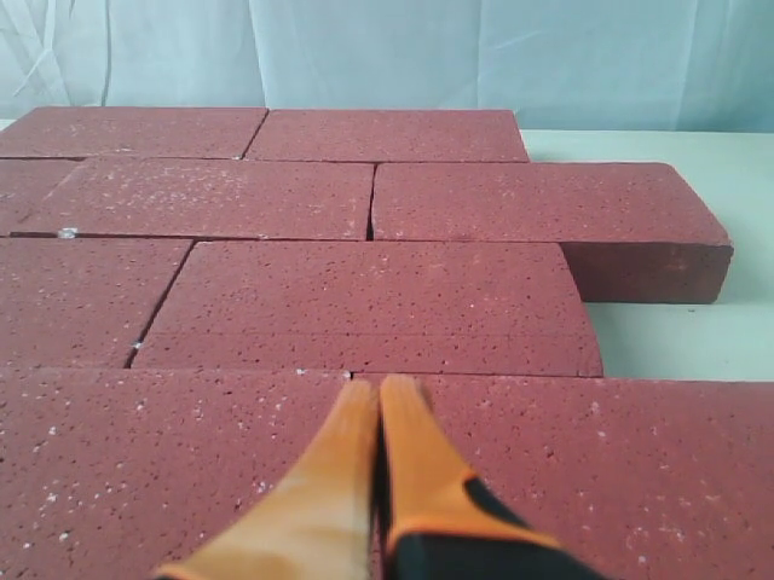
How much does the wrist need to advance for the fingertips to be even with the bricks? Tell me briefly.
About 20.7 cm along the axis.
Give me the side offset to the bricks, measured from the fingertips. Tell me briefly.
Best guess: 0.9 cm to the left.
